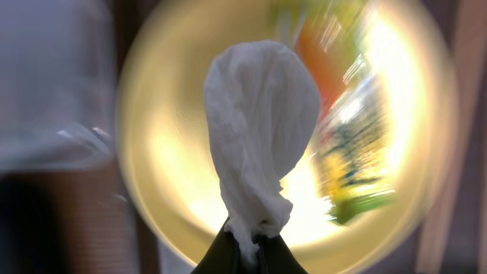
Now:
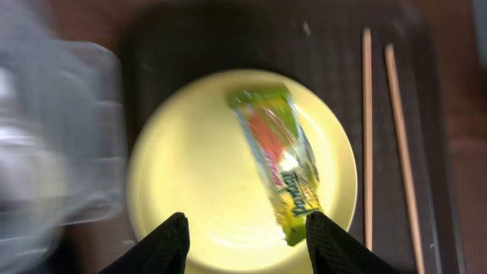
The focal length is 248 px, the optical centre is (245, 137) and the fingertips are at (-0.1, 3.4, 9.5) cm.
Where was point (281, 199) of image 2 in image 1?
[329, 163]
